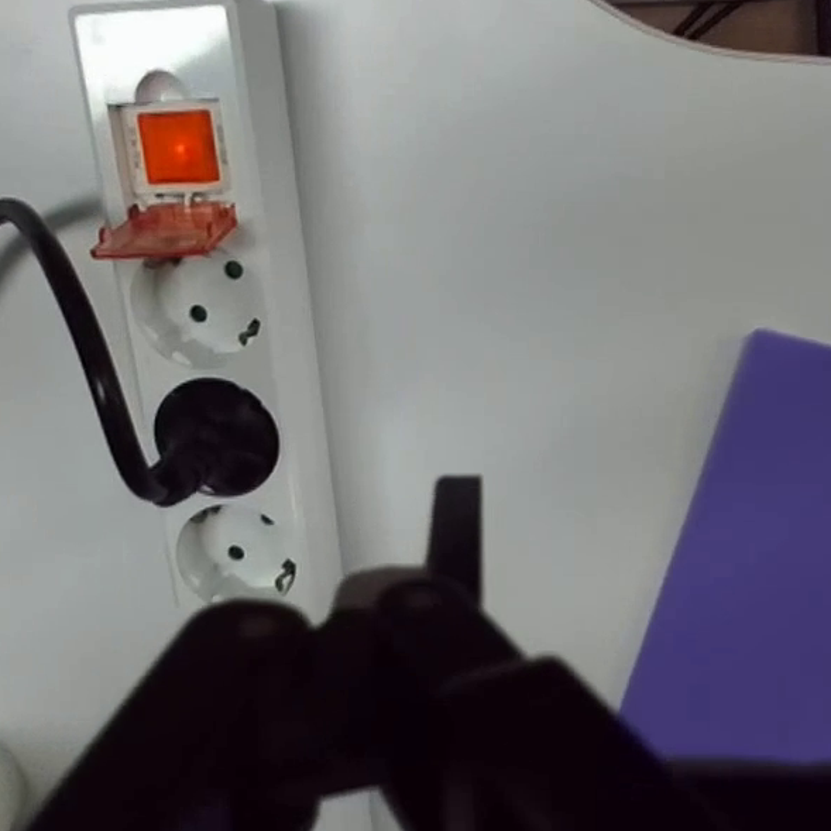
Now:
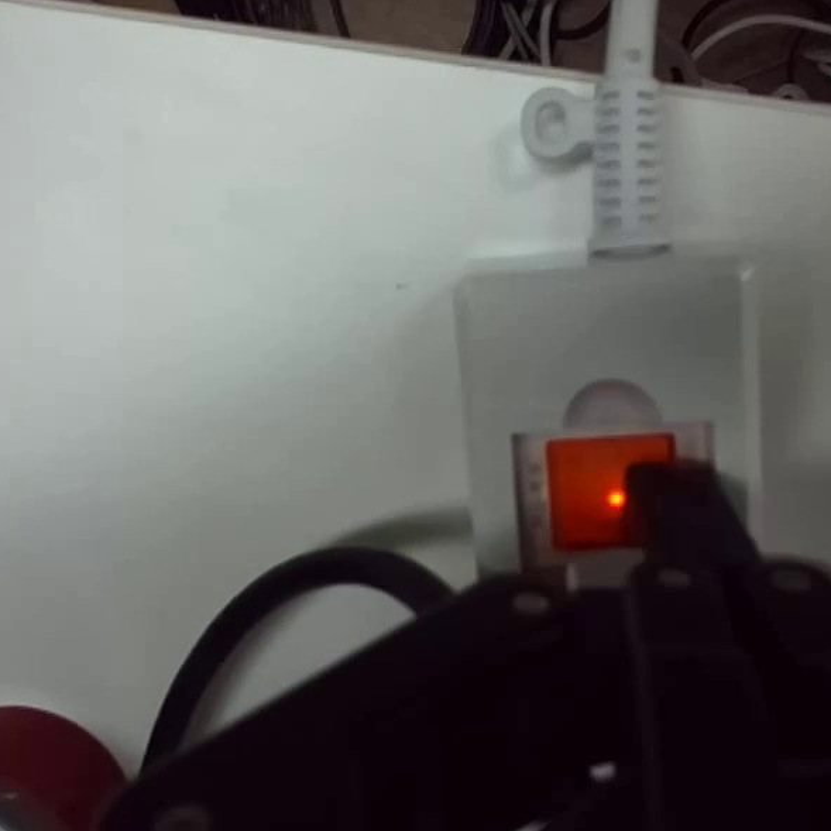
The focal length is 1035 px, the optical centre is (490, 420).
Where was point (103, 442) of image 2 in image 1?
out of view
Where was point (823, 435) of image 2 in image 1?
[308, 130]
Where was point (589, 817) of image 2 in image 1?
on the gripper
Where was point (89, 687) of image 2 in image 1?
out of view
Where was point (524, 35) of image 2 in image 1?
out of view
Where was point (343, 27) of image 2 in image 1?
out of view
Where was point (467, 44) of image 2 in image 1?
out of view
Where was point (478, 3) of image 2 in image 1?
out of view
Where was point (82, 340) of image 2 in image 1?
out of view
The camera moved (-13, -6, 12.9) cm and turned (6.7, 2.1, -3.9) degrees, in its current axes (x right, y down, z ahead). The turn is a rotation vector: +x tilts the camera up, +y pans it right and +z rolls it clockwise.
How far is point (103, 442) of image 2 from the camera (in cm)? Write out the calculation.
Match in image 1: out of view, so can't triangulate
Depth by eye ~ 21.4 cm
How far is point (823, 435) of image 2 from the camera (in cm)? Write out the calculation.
Match in image 1: (308, 130)
Lens distortion: small
With the camera's turn undone = (308, 130) rotated by (-6.7, -2.1, 3.9) degrees = (290, 243)
Parallax in x = 290 - 823 = -533 px
Pixels from centre = 290 - 490 = -200 px
Depth = (focal length * move right - pixels from centre * move ahead) / parallax = (1035 * (-13) - (-200) * 12.9) / (-533) = (-13455 - (-2580)) / (-533) = -10875 / (-533) = 20.4 cm
